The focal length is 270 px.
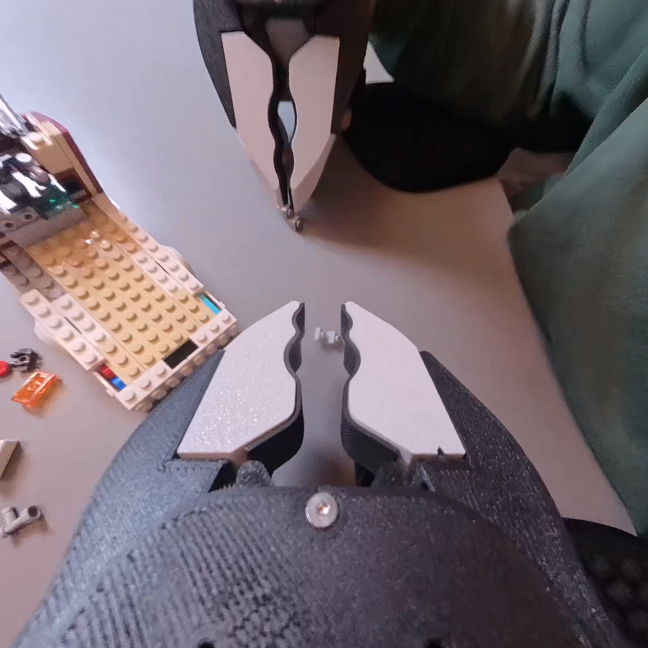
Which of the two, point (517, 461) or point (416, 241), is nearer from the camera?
point (517, 461)

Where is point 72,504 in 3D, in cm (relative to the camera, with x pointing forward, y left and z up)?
(12.3, 11.3, -8.1)

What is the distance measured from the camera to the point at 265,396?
3.04 inches

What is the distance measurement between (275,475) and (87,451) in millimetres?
91

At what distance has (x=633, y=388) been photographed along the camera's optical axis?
172 mm

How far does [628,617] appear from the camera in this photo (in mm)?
144

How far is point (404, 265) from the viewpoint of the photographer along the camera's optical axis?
21.9 cm

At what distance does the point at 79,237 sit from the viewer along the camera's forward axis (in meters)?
0.14

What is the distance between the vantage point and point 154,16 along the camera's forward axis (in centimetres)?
25.1

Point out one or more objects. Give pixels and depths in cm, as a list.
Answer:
- grey counter [403, 280]: 21.4 cm

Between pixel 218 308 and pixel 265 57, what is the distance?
0.14 m

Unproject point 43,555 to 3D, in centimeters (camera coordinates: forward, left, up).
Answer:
(11.5, 11.9, -9.7)

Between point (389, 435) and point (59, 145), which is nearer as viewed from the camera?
point (389, 435)

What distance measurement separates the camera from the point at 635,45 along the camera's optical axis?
19.6 cm

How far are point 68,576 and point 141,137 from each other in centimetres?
25.5

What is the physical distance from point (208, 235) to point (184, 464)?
16.3 centimetres

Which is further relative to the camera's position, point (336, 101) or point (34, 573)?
point (336, 101)

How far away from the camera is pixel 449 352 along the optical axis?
201 millimetres
